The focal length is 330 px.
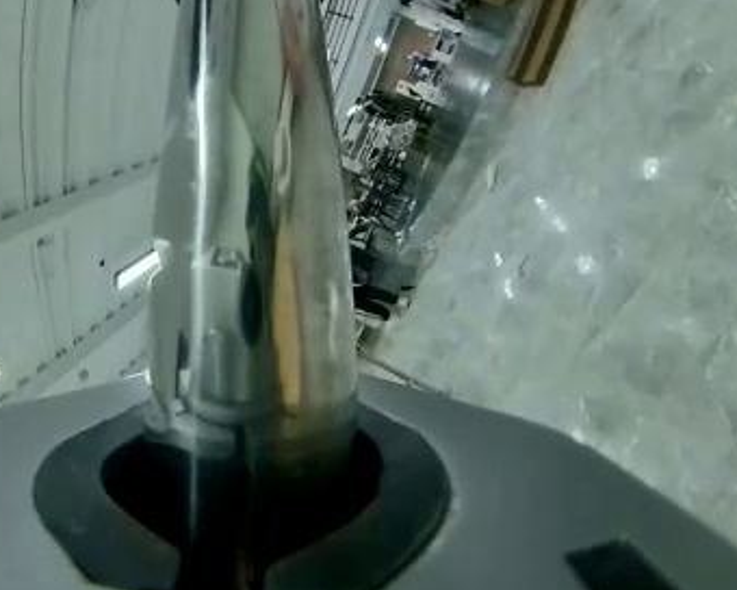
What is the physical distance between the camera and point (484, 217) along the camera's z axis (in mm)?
2931

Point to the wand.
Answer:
[233, 211]

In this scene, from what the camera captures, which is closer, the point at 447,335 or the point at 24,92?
the point at 24,92

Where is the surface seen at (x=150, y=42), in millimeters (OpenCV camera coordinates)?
(-1441, -1755, 1493)

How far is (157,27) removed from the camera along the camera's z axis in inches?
57.56

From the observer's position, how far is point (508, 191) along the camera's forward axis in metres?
2.65

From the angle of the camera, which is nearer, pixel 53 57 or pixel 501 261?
pixel 53 57

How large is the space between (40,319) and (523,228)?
3812mm

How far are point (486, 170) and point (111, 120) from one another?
11.332 ft

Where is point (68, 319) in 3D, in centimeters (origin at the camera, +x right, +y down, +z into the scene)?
(-273.7, 43.4, 232.9)

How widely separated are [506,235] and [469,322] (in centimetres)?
65.9

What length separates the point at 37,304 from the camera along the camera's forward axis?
182.2 centimetres

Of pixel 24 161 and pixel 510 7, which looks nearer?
pixel 24 161

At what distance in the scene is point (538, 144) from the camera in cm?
237.4

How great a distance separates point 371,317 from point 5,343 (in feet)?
13.32

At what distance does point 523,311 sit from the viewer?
190.6 cm

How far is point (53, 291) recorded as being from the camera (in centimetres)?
193.0

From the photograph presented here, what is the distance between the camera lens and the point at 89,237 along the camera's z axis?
205.5 centimetres
